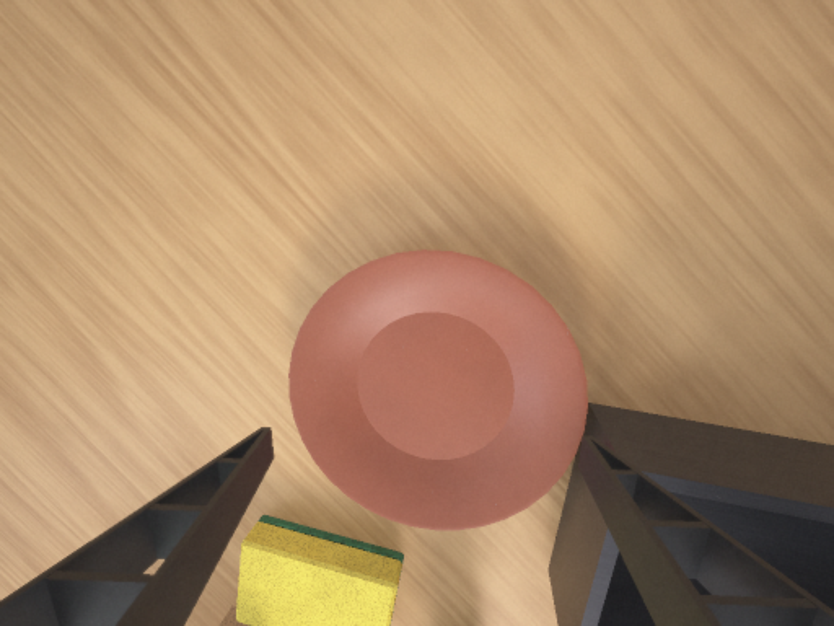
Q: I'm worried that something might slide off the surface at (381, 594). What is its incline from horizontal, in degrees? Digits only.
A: 1
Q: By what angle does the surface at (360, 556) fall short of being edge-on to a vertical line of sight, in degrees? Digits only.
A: 2
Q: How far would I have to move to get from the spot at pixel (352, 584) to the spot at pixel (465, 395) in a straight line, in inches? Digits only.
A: 5.5
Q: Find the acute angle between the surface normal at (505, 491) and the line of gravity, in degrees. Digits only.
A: 27
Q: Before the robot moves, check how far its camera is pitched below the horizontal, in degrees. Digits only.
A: 74
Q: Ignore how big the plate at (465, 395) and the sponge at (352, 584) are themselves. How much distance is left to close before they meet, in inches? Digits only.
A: 1.5
